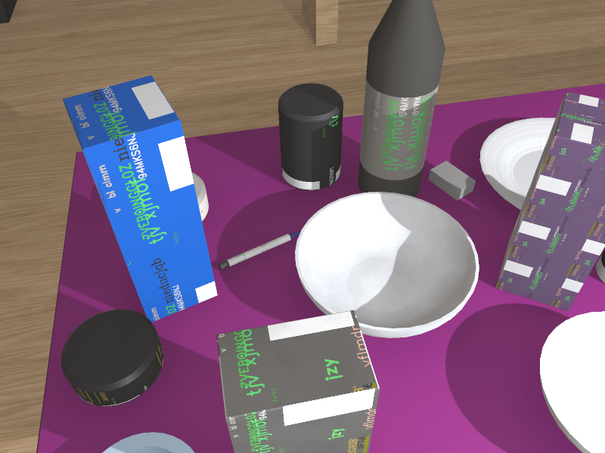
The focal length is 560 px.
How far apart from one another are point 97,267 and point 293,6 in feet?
7.23

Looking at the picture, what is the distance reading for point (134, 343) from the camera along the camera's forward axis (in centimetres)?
49.8

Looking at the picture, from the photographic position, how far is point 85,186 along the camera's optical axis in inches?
27.42

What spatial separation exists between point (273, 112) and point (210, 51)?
1.678ft

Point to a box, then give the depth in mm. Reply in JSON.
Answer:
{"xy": [561, 210], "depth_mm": 478}

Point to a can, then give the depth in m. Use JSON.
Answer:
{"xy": [311, 135], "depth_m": 0.618}

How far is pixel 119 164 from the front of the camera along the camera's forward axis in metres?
0.42

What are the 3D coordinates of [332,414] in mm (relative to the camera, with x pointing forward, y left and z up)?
(339, -18, -115)

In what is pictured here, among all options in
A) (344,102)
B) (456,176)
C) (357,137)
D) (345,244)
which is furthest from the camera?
(344,102)

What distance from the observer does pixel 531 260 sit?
531 millimetres

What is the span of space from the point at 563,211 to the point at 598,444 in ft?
0.64

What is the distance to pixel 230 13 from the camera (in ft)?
8.19

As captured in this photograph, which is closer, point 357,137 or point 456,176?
point 456,176

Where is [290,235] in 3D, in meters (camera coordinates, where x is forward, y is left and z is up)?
(0.624, 0.013, -0.010)

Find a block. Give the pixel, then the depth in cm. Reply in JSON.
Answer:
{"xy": [451, 180], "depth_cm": 66.8}

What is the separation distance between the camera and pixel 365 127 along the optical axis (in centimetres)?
61.3

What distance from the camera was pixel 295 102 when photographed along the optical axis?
2.045 ft

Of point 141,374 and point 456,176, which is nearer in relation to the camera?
point 141,374

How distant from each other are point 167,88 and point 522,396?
6.090 ft

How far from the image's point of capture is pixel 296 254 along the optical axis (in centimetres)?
54.5
